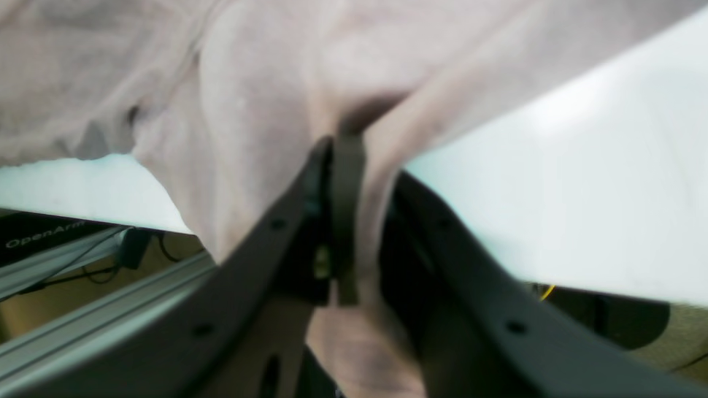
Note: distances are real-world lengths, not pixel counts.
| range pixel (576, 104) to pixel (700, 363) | 99.4 centimeters |
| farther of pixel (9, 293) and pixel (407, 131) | pixel (9, 293) |
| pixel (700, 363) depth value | 78.1 centimeters |
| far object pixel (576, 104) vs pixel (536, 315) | pixel (576, 104) |
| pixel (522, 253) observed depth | 11.1 centimeters |
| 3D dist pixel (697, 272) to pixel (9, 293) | 116.9 centimeters |
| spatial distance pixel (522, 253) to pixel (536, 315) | 5.5 centimeters |
